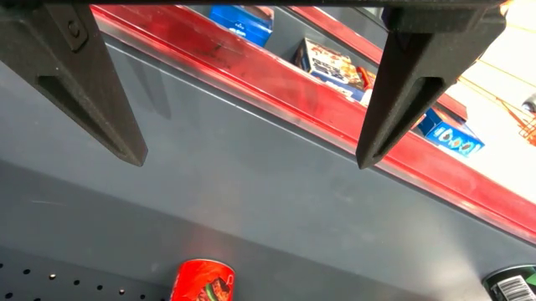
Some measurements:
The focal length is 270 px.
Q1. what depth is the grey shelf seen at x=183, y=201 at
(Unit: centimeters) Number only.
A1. 22.4

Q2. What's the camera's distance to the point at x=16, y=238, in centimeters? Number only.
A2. 25.4

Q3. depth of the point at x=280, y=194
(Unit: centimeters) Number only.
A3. 21.7

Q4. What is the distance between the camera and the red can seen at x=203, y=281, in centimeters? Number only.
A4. 27.6

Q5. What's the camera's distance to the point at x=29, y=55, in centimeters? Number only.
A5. 7.0

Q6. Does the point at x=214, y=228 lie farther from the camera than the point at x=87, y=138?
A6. Yes

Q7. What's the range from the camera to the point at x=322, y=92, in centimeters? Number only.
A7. 19.6

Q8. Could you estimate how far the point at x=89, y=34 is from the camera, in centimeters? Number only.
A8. 8.6

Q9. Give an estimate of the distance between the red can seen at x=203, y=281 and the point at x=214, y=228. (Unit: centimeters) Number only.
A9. 7.2

